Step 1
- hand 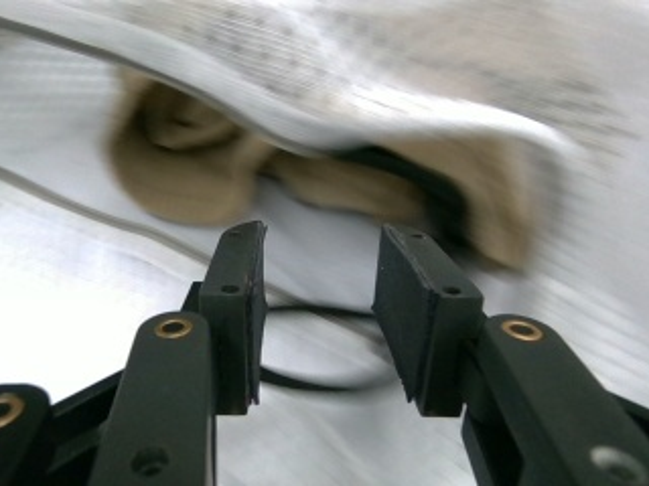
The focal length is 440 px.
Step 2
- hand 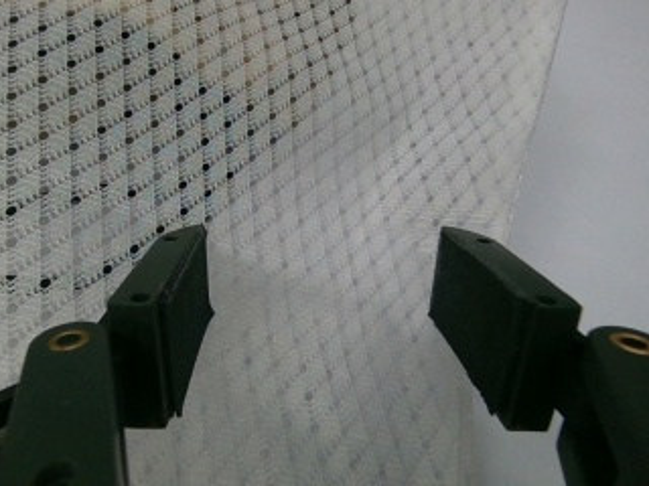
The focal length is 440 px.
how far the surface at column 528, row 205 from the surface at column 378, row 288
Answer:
7.0 cm
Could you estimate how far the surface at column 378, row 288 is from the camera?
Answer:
13.4 cm
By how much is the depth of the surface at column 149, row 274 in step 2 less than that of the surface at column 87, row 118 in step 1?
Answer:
13.1 cm
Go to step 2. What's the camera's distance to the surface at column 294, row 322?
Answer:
12.9 cm
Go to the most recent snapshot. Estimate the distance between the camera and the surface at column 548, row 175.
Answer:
17.5 cm
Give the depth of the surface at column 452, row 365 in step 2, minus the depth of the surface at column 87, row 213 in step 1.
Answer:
-8.0 cm
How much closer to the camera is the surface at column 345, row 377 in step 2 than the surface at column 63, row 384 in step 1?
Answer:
3.2 cm
